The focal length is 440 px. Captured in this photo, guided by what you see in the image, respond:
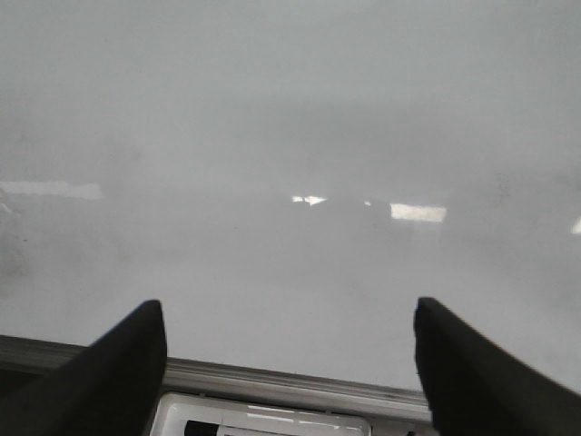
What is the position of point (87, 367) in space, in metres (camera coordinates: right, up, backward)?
(-0.037, -0.029, -0.081)

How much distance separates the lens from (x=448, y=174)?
0.27 m

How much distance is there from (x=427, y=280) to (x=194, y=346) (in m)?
0.16

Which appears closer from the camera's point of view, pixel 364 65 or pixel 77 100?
pixel 364 65

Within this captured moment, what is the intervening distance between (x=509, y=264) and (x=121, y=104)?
0.26 m

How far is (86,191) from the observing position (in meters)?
0.30

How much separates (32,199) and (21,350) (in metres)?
0.11

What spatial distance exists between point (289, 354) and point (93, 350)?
0.22 meters

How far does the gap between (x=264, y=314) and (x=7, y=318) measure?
0.18 meters

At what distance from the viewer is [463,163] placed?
0.27 metres

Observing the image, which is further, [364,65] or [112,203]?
[112,203]

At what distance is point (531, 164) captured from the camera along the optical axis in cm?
26.4

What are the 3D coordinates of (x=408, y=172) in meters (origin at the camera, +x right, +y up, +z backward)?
(0.070, 0.022, -0.274)

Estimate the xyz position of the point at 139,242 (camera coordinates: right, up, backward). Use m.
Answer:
(-0.104, -0.023, -0.299)

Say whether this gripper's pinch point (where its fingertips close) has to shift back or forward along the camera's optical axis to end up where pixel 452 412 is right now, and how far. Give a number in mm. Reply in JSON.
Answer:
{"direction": "back", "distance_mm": 19}

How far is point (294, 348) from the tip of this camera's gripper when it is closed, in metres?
0.19

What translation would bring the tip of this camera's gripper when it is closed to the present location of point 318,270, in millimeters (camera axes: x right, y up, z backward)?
(15, -8, -169)

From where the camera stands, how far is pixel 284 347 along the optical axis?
0.29 m

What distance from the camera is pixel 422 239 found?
0.28 m

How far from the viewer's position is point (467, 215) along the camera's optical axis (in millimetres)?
272

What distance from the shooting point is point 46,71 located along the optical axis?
0.965 feet

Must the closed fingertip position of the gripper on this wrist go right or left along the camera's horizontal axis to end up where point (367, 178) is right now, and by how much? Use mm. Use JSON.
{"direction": "right", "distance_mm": 45}

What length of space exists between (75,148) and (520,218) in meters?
0.29

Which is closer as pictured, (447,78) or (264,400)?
(447,78)

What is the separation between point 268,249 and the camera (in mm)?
289
